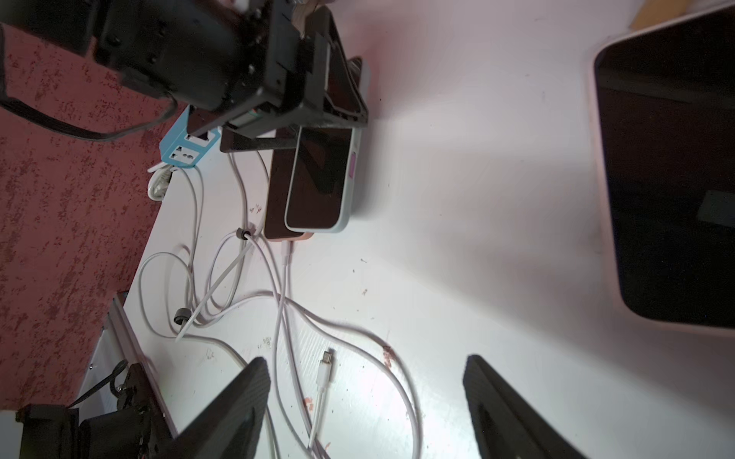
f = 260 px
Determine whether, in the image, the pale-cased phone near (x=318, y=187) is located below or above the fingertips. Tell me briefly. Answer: In the image, the pale-cased phone near (x=318, y=187) is above the fingertips.
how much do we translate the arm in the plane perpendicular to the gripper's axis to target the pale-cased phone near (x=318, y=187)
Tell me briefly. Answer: That's 4.1 centimetres left and 1.5 centimetres up.
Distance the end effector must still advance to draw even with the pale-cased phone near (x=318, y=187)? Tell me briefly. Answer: It's 15.4 centimetres.
